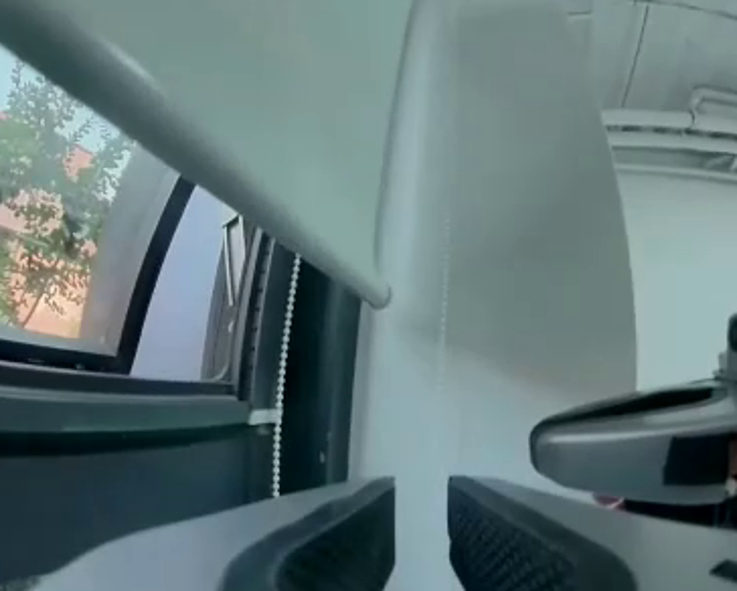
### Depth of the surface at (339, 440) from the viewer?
9.4 in

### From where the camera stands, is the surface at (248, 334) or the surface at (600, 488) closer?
the surface at (600, 488)

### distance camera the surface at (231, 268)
11.4 in

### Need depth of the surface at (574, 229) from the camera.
8.5 in

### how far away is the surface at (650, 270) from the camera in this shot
49.1 in

